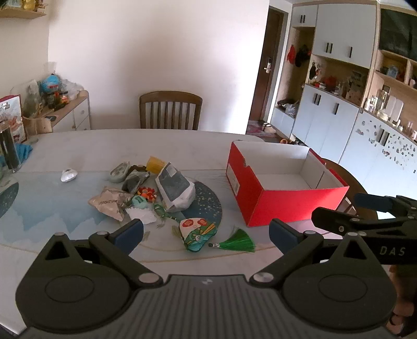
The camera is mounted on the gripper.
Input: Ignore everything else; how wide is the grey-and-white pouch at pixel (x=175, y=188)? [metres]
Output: The grey-and-white pouch at pixel (x=175, y=188): about 0.078 metres.
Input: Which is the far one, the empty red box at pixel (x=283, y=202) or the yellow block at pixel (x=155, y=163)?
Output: The yellow block sits farther back.
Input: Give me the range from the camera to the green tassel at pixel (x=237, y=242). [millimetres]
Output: Around 374 millimetres.
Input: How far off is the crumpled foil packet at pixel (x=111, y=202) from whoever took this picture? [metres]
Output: It's about 0.378 metres away.
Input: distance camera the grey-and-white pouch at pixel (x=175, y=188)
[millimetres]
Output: Looks like 432 millimetres.
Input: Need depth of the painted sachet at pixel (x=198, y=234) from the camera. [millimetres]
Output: Approximately 339 millimetres.
